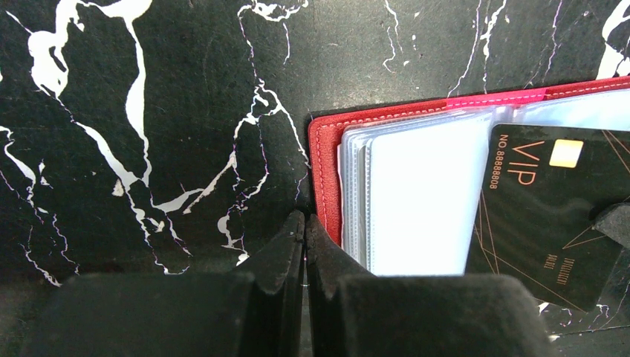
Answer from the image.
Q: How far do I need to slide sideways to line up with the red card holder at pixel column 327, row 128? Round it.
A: Measured left/right from the fingertips, the red card holder at pixel column 327, row 128 sits 0.01 m right.
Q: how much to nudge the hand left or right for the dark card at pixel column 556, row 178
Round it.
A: The TCP must translate sideways to align with the dark card at pixel column 556, row 178, by 0.10 m right.
